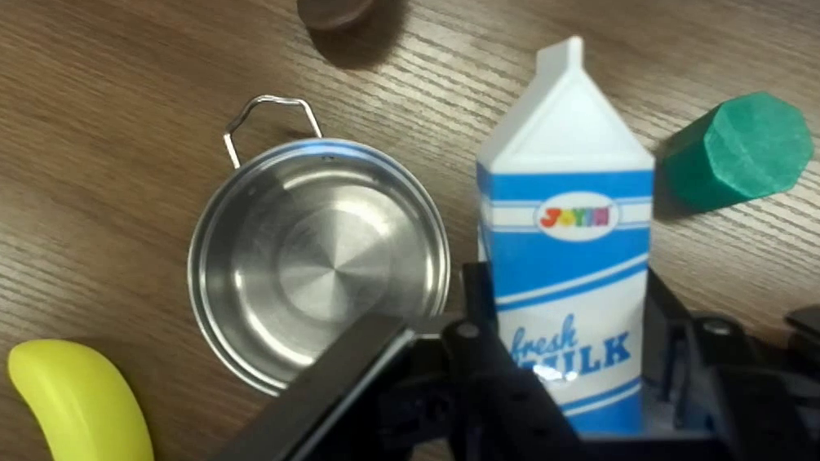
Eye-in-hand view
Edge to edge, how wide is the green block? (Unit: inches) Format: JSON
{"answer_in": 1.5}
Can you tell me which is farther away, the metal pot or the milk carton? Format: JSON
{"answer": "metal pot"}
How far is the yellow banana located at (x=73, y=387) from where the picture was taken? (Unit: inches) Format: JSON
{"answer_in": 9.1}
